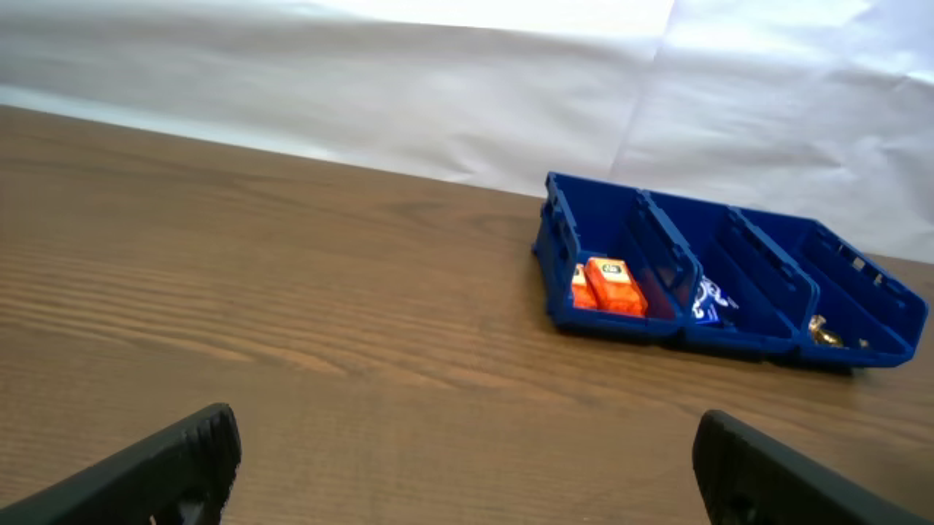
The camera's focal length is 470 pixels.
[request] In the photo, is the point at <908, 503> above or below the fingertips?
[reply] below
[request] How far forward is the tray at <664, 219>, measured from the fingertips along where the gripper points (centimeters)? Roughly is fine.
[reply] 33cm
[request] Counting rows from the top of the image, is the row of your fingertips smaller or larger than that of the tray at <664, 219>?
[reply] larger
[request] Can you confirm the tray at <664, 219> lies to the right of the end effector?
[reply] yes
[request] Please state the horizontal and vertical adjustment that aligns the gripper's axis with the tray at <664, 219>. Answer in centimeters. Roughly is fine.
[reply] 16cm to the right, 8cm down
